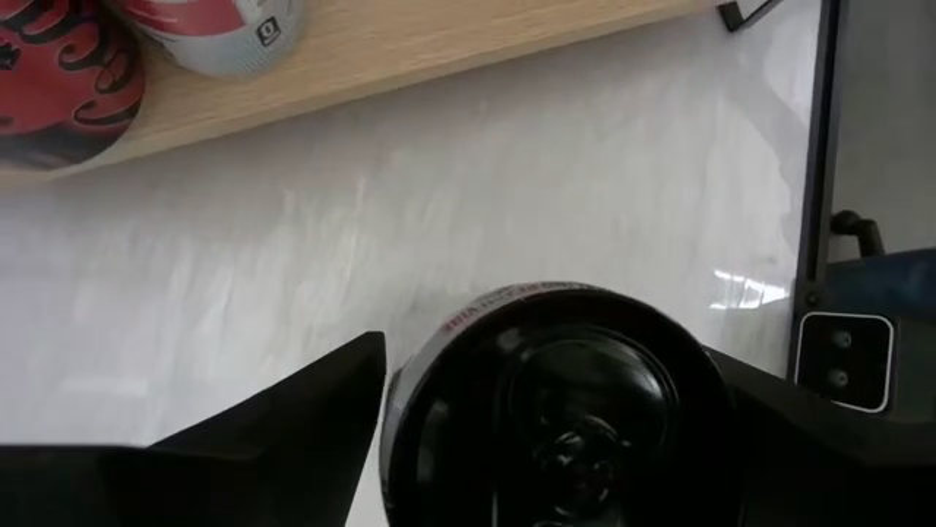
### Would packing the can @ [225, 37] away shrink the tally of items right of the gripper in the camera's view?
no

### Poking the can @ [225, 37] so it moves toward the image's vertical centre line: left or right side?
left

